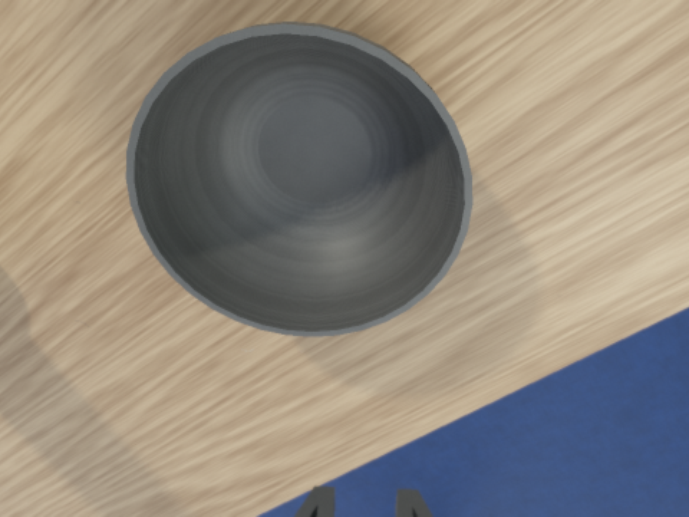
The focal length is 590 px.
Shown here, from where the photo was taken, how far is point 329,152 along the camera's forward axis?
0.270 metres

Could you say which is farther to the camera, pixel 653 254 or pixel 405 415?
pixel 405 415

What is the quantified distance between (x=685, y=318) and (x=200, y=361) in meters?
1.221

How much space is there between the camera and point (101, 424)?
385 mm

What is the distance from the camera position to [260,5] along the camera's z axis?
0.241 m

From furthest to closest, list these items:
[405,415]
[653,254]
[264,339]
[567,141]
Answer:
[405,415], [264,339], [653,254], [567,141]

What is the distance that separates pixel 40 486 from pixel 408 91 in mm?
378

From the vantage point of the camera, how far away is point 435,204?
9.95 inches

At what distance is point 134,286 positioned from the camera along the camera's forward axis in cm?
32.3

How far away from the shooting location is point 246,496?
0.417 m

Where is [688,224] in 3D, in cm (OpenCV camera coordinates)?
(16.8, -1.6, 28.1)

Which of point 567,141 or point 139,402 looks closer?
point 567,141

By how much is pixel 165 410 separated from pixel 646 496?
1.624 m

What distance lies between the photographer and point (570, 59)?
244mm

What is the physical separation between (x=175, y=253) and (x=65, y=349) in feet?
0.474

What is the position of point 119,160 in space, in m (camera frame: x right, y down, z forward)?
(-0.105, -0.046, 0.283)

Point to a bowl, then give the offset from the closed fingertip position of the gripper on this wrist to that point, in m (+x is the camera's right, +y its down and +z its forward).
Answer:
(299, 180), offset (-0.025, -0.083, 0.162)

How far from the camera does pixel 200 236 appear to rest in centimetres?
26.6
